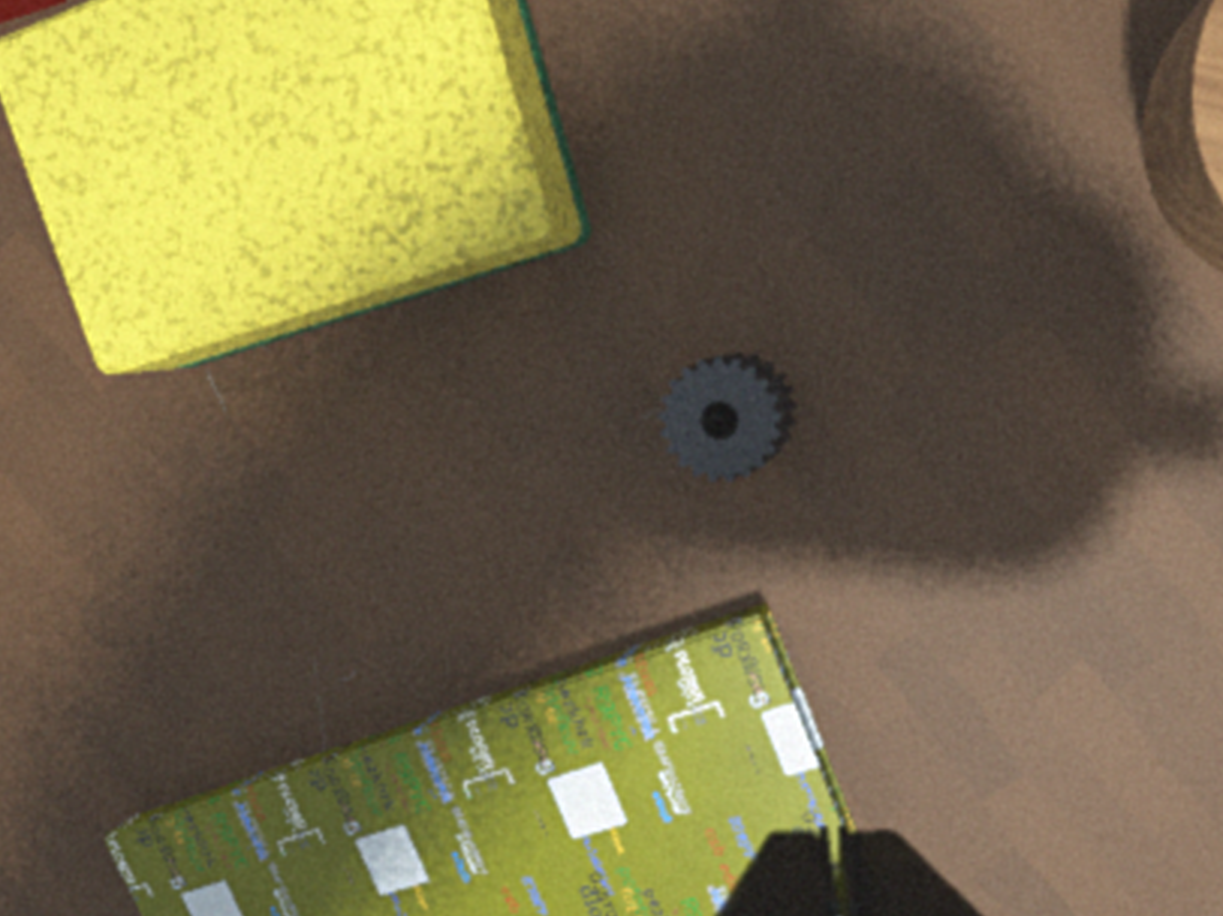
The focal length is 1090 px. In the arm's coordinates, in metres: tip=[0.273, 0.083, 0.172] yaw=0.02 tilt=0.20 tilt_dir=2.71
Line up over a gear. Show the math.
Gear: at (712, 423)
Going straight down, the gripper lands at: (882, 628)
Gap right in the picture ≈ -0.032 m
Gap up in the picture ≈ 0.045 m
Picture right, in the arm's axes = (cos(yaw), sin(yaw)) = (cos(0.02), sin(0.02)) = (1.000, 0.020)
Picture up, in the arm's axes = (-sin(yaw), cos(yaw)) = (-0.020, 1.000)
Move = gap right · picture right + gap up · picture up = -0.032 · (1.000, 0.020) + 0.045 · (-0.020, 1.000) = (-0.033, 0.044) m
New position = tip + move = (0.273, 0.083) + (-0.033, 0.044) = (0.240, 0.127) m
Distance to move = √((-0.033)² + 0.044²) = 0.055 m
Lined up before moving (within 0.02 m)? 0.055 ≥ 0.02, so no
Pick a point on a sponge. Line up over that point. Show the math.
Sponge: at (293, 128)
Going straight down, the gripper lands at: (882, 628)
Gap right in the picture ≈ -0.108 m
Gap up in the picture ≈ 0.100 m
Picture right, in the arm's axes = (cos(yaw), sin(yaw)) = (cos(0.02), sin(0.02)) = (1.000, 0.020)
Picture up, in the arm's axes = (-sin(yaw), cos(yaw)) = (-0.020, 1.000)
Move = gap right · picture right + gap up · picture up = -0.108 · (1.000, 0.020) + 0.100 · (-0.020, 1.000) = (-0.110, 0.098) m
New position = tip + move = (0.273, 0.083) + (-0.110, 0.098) = (0.163, 0.181) m
Distance to move = √((-0.110)² + 0.098²) = 0.147 m
Lined up before moving (within 0.02 m)? 0.147 ≥ 0.02, so no
